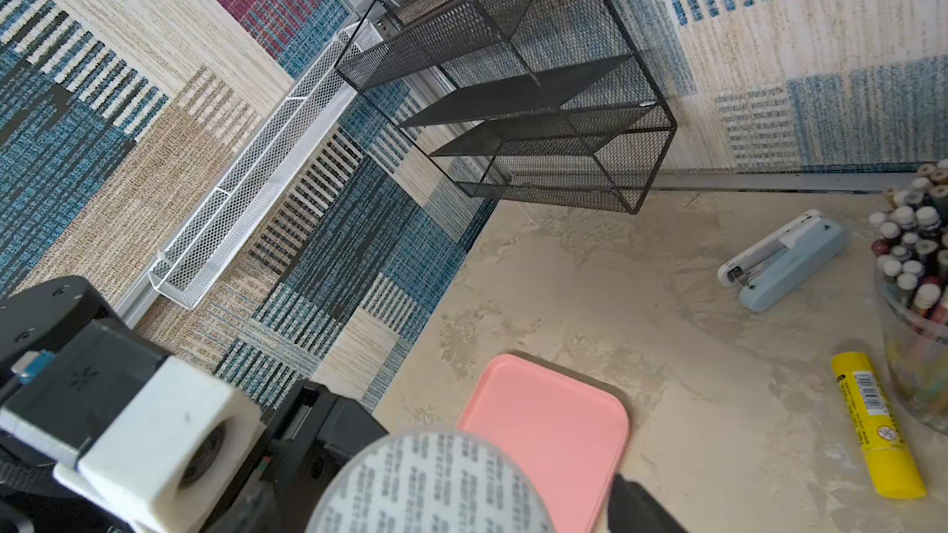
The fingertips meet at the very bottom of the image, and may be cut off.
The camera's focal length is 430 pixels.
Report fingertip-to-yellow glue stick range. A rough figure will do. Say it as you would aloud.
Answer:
Thirty-nine centimetres.
